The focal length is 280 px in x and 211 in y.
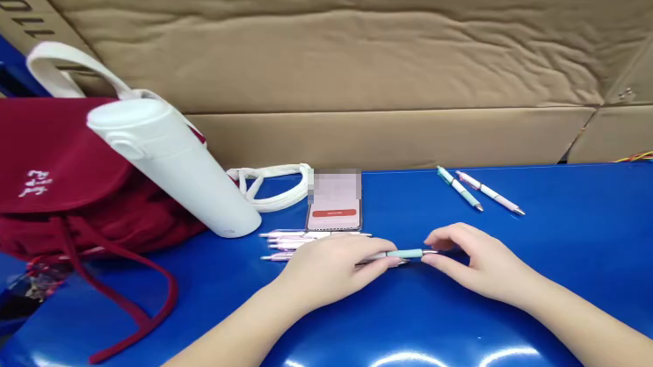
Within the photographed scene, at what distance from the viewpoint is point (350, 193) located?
0.445m

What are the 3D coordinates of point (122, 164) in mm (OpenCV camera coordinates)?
(-196, -18, 333)

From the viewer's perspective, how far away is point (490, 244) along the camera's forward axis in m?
0.233

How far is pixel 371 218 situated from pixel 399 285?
0.476 ft

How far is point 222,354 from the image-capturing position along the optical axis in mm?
205

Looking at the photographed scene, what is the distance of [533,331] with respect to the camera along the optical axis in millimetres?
209

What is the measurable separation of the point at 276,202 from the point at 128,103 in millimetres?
215

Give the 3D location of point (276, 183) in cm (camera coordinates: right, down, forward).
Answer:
(-8.2, 0.5, 52.9)

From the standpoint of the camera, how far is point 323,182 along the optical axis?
1.563ft

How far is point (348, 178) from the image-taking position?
0.475 m

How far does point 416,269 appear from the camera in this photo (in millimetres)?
280

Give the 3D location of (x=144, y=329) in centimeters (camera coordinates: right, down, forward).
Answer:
(-18.6, 20.1, 29.8)

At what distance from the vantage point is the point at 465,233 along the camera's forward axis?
244 millimetres

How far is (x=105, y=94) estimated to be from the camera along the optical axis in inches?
18.11
